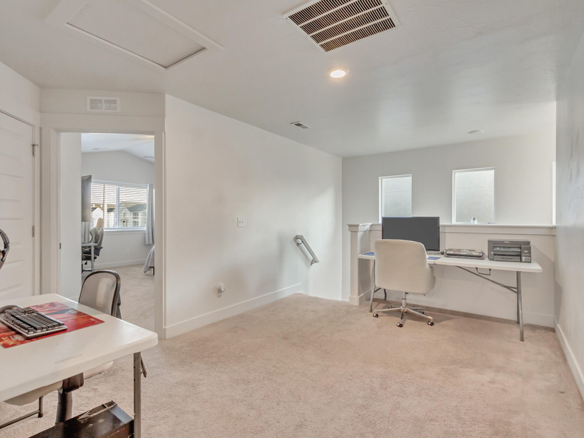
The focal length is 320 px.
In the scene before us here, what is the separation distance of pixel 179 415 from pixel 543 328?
363cm

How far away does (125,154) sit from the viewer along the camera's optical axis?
26.3 ft

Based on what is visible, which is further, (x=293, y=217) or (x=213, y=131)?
(x=293, y=217)

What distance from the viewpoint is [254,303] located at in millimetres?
3971

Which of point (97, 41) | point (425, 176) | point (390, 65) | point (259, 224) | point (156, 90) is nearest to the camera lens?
point (97, 41)

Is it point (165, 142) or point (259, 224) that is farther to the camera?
point (259, 224)

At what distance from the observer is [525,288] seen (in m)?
3.54

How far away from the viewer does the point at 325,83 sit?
274cm

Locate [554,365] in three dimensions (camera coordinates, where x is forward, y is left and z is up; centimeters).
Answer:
(252, -203, -113)

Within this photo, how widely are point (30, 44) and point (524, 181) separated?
18.1ft

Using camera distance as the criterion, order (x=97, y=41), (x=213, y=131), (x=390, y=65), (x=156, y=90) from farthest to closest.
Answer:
1. (x=213, y=131)
2. (x=156, y=90)
3. (x=390, y=65)
4. (x=97, y=41)

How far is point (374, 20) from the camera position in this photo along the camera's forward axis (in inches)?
74.3

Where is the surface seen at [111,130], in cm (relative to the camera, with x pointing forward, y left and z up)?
(291, 168, 82)

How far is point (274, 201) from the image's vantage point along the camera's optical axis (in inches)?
171

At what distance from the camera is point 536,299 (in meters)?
3.49

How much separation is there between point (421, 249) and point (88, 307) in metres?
2.89

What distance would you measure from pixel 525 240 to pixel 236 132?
132 inches

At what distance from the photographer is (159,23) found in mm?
1889

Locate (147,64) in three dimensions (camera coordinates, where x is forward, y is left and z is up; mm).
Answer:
(2374, 1094, 1170)

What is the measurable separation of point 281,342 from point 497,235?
275 centimetres

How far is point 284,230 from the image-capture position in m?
4.53

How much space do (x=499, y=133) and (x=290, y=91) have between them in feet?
10.3

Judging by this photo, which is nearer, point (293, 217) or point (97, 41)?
point (97, 41)
